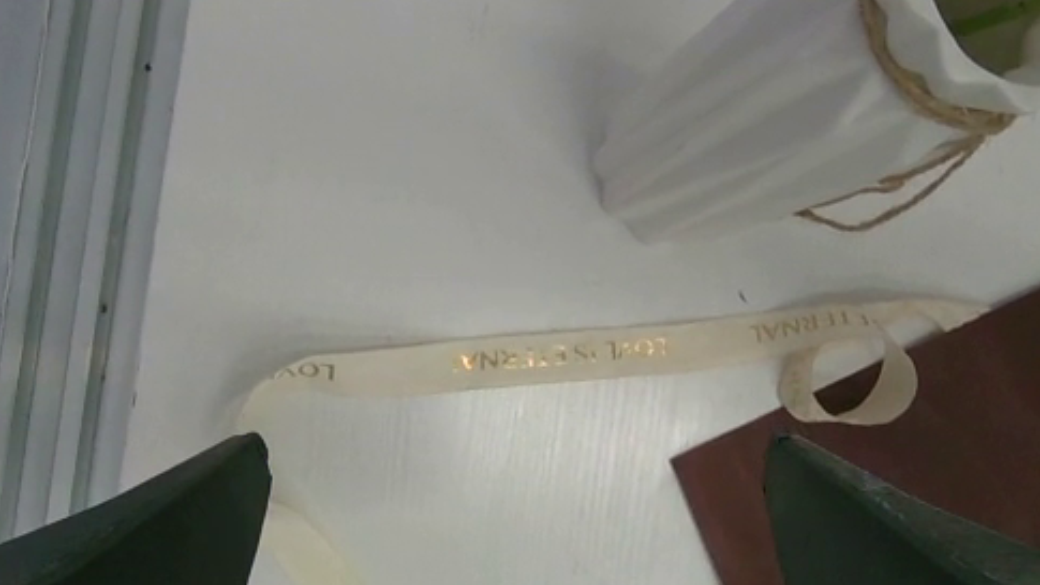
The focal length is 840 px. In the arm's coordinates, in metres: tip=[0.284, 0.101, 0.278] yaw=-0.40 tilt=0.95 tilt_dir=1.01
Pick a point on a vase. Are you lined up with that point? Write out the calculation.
Vase: pixel (770, 118)
Spot straight below the gripper: (403, 419)
Gap right in the picture ~ 0.100 m
Gap up in the picture ~ 0.098 m
Picture right, in the arm's axes = (cos(yaw), sin(yaw)) = (cos(-0.40), sin(-0.40)) = (0.921, -0.389)
Picture up, in the arm's axes = (-sin(yaw), cos(yaw)) = (0.389, 0.921)
Move = gap right * picture right + gap up * picture up = 0.100 * (0.921, -0.389) + 0.098 * (0.389, 0.921) = (0.130, 0.051) m
Goal = tip + move = (0.284, 0.101) + (0.130, 0.051) = (0.414, 0.152) m
Distance to move = sqrt(0.130**2 + 0.051**2) = 0.140 m
Lined up (within 0.02 m)? 0.140 >= 0.02, so no
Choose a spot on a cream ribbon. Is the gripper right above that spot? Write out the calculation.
Cream ribbon: pixel (556, 356)
Spot straight below the gripper: (403, 419)
Gap right in the picture ~ 0.075 m
Gap up in the picture ~ 0.031 m
Picture right, in the arm's axes = (cos(yaw), sin(yaw)) = (cos(-0.40), sin(-0.40)) = (0.921, -0.389)
Picture up, in the arm's axes = (-sin(yaw), cos(yaw)) = (0.389, 0.921)
Move = gap right * picture right + gap up * picture up = 0.075 * (0.921, -0.389) + 0.031 * (0.389, 0.921) = (0.081, -0.001) m
Goal = tip + move = (0.284, 0.101) + (0.081, -0.001) = (0.365, 0.100) m
Distance to move = sqrt(0.081**2 + (-0.001)**2) = 0.081 m
Lined up (within 0.02 m)? 0.081 >= 0.02, so no
